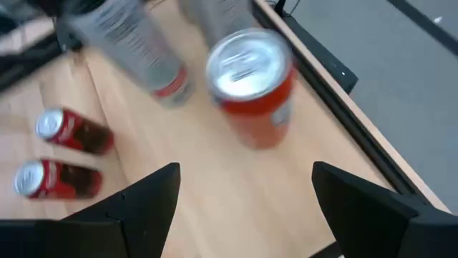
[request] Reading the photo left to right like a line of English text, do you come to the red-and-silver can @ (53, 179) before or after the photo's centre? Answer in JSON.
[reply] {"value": "before"}
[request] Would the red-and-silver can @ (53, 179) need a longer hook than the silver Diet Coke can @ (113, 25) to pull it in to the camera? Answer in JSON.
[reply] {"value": "yes"}
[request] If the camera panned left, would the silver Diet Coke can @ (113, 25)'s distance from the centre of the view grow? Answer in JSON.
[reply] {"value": "no"}
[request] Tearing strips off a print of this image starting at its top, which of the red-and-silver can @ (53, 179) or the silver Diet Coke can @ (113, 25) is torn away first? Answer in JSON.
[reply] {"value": "the silver Diet Coke can"}
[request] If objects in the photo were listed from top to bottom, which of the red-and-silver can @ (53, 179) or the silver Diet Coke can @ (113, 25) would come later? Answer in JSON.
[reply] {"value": "the red-and-silver can"}
